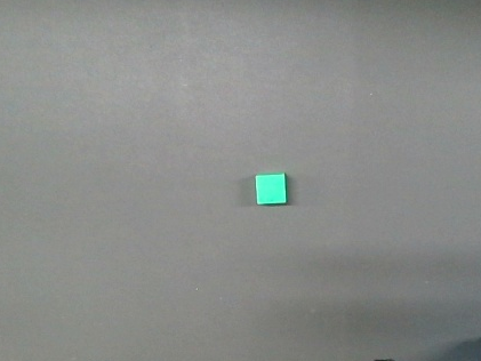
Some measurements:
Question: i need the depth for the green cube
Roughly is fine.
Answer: It's roughly 22 in from the lens.

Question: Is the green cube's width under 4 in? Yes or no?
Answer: yes

